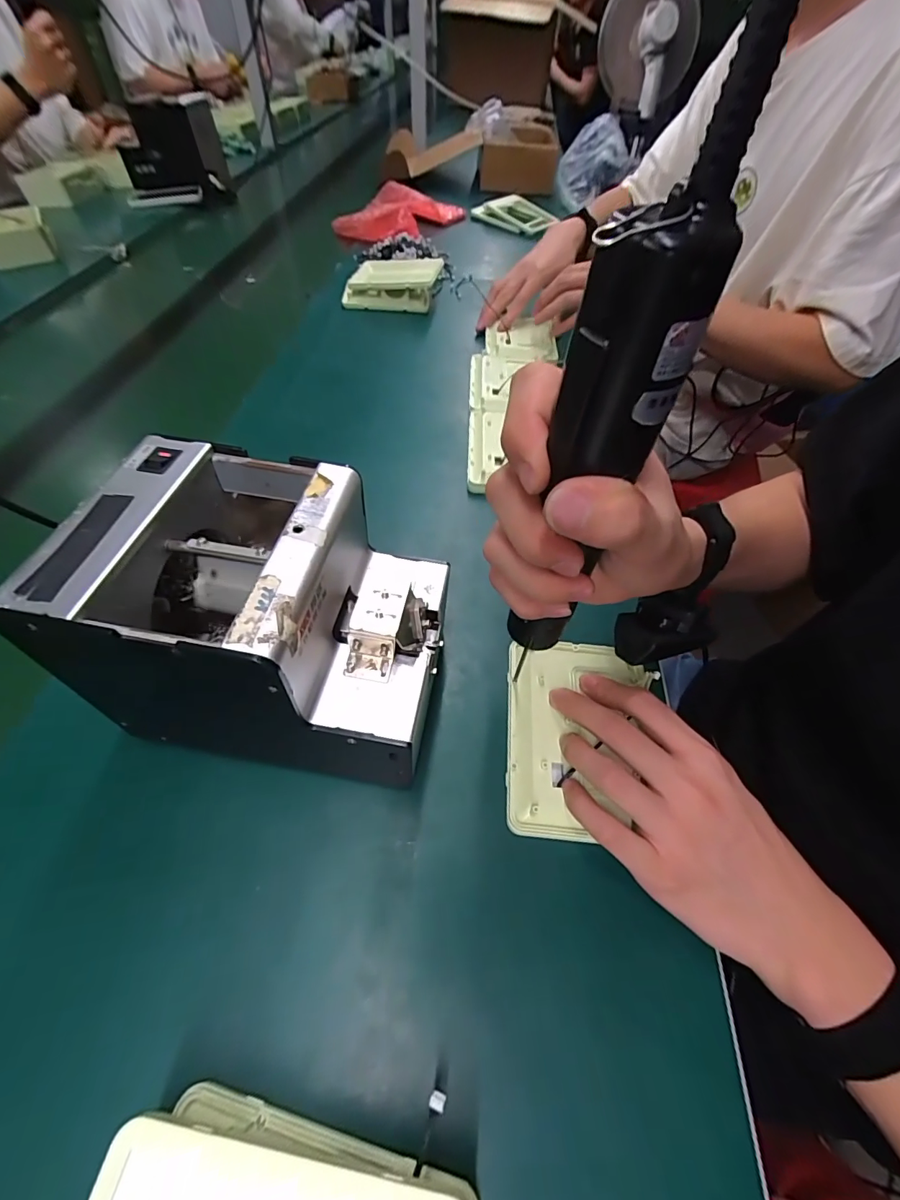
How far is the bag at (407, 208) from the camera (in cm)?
96.4
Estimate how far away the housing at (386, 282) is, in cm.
73.3
